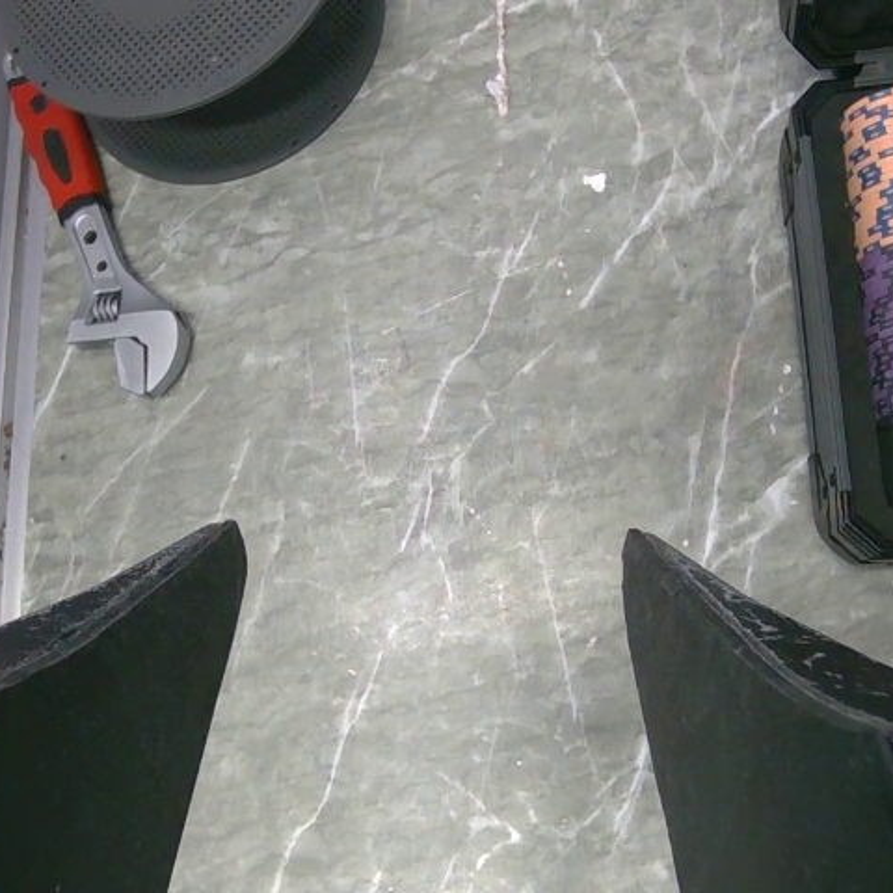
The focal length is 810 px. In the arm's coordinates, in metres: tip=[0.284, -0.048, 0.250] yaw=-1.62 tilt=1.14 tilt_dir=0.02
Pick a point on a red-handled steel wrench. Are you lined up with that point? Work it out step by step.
Red-handled steel wrench: pixel (127, 317)
Where the gripper would land if lowered straight down: (532, 614)
Gap right in the picture ≈ -0.215 m
Gap up in the picture ≈ 0.157 m
Picture right, in the arm's axes = (cos(yaw), sin(yaw)) = (cos(-1.62), sin(-1.62)) = (-0.049, -0.999)
Picture up, in the arm's axes = (-sin(yaw), cos(yaw)) = (0.999, -0.049)
Move = gap right · picture right + gap up · picture up = -0.215 · (-0.049, -0.999) + 0.157 · (0.999, -0.049) = (0.167, 0.207) m
Target = tip + move = (0.284, -0.048) + (0.167, 0.207) = (0.451, 0.159) m
Length of the move = √(0.167² + 0.207²) = 0.266 m
Lined up (within 0.02 m)? 0.266 ≥ 0.02, so no
